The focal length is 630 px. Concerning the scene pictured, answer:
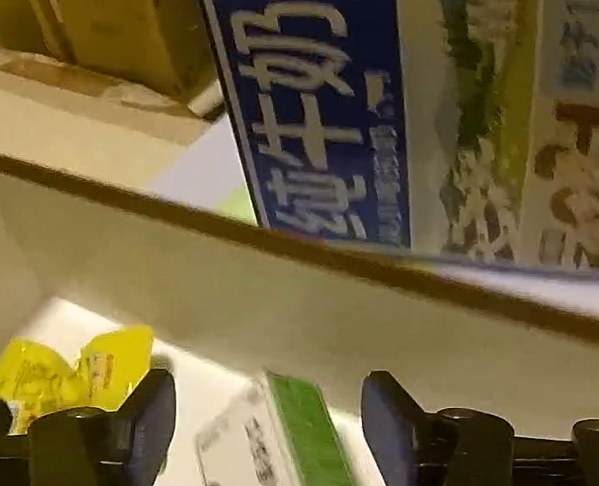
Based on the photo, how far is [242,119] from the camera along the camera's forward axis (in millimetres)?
327

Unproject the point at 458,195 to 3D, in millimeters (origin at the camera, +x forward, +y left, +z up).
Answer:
(320, -81, 24)

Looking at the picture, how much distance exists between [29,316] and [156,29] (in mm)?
803

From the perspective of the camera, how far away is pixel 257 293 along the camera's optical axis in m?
0.260

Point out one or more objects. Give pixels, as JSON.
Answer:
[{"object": "white-green carton", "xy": [296, 460]}]

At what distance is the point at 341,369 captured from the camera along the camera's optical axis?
0.270 meters

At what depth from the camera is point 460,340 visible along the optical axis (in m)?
0.217

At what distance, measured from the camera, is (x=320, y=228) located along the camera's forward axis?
368mm

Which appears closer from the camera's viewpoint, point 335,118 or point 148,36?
point 335,118

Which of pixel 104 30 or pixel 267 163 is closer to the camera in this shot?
pixel 267 163

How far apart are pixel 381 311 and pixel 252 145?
0.477 feet

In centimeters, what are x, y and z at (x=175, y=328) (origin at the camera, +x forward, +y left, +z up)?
(32.5, 6.3, -4.5)

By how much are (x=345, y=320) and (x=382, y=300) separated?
0.025 metres

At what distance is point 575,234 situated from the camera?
313 millimetres

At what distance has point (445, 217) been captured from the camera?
0.333 m

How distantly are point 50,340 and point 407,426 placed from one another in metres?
0.310

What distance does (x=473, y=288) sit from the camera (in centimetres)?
20.2
